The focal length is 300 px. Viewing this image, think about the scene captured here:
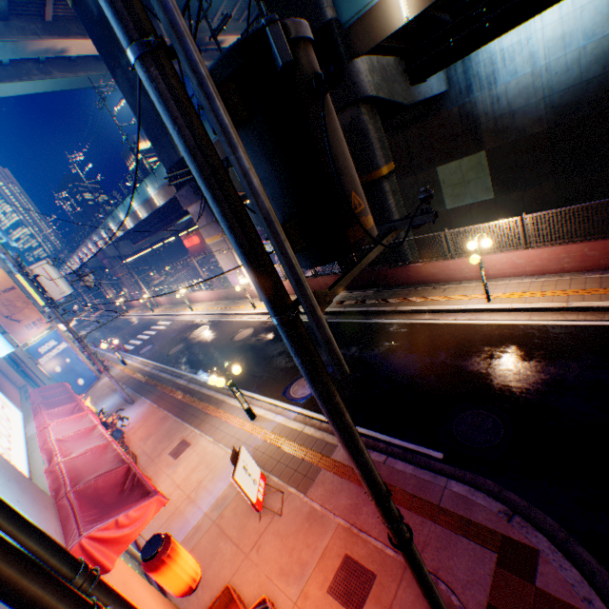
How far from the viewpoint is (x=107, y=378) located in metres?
21.4

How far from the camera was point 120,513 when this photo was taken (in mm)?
3918

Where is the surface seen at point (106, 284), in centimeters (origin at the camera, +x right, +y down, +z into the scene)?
(-3728, -384, 5722)

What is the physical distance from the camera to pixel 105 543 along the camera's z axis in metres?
3.78

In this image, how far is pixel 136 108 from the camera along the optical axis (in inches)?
852

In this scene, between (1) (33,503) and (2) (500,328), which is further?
(2) (500,328)

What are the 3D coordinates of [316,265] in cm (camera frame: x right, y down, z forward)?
(10, -34, 259)

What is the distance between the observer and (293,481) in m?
7.60

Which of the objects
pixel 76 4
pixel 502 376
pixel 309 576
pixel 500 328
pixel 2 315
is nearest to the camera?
pixel 309 576

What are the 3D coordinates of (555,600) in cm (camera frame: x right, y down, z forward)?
(343, 405, 416)

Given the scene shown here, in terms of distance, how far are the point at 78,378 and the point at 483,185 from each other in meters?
29.5

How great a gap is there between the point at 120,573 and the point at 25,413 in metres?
7.30

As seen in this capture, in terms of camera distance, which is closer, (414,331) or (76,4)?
(414,331)

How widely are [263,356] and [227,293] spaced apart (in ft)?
39.1

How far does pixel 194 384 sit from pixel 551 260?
1516 cm

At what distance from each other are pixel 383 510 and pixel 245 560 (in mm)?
4993

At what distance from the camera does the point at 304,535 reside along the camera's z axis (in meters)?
6.34

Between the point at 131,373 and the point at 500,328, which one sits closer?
the point at 500,328

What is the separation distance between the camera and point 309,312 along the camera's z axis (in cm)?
236

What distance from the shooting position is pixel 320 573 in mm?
5633

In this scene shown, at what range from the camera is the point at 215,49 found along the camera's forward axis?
130ft

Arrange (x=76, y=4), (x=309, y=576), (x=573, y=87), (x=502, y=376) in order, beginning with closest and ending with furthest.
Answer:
(x=309, y=576)
(x=502, y=376)
(x=573, y=87)
(x=76, y=4)

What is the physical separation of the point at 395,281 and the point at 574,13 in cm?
1464
